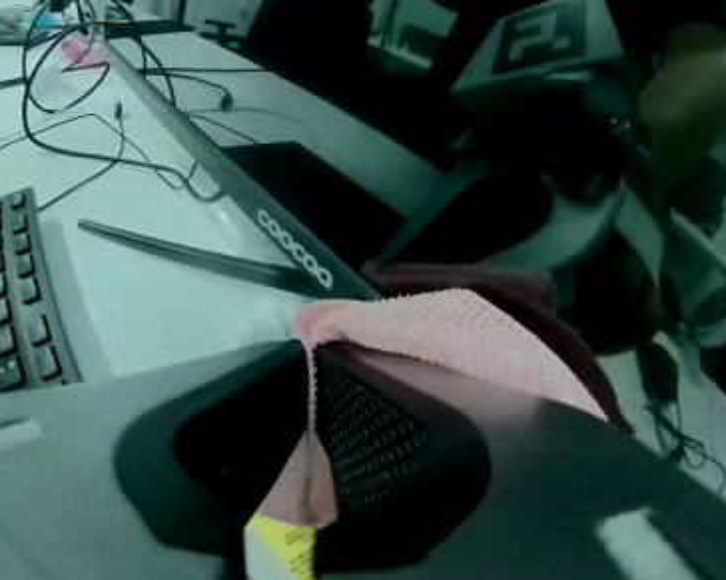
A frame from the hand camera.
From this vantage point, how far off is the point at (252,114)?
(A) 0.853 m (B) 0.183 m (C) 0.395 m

C

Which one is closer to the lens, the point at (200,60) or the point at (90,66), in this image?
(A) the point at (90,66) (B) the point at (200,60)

A

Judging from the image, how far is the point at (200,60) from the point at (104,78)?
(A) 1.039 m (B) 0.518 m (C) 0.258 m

C

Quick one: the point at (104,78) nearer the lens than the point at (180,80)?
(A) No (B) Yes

B

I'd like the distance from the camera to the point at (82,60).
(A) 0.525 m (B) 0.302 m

B

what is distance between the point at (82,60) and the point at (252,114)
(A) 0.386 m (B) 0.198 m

A

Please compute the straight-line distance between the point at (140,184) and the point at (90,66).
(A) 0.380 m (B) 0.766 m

A

